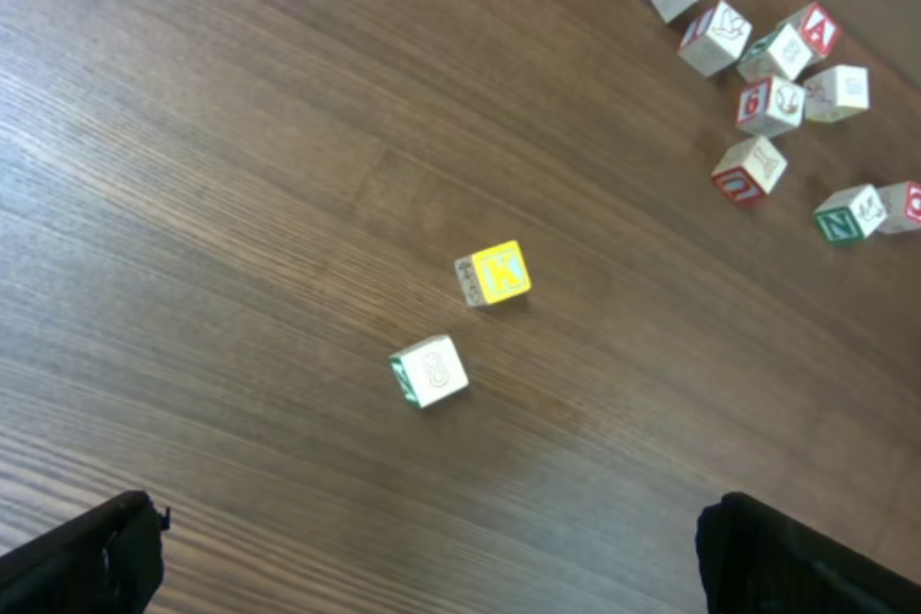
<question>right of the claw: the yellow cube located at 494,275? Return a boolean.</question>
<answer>True</answer>
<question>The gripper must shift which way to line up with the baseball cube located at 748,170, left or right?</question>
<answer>Hmm, right.</answer>
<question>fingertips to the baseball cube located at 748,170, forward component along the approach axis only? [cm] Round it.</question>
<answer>I'd say 32 cm.</answer>
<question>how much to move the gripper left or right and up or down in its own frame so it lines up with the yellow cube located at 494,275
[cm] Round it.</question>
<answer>You'd move 3 cm to the right and 5 cm down.</answer>
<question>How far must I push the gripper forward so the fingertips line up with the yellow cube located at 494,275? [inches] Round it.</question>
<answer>The yellow cube located at 494,275 is 9 in ahead.</answer>
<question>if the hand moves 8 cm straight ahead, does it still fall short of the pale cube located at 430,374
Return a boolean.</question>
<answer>True</answer>
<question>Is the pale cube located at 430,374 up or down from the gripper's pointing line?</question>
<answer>In gripper coordinates, the vertical direction toward the pale cube located at 430,374 is down.</answer>
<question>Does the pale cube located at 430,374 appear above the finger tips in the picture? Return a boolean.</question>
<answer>True.</answer>
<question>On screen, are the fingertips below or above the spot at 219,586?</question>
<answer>In the picture, the fingertips are above the spot at 219,586.</answer>
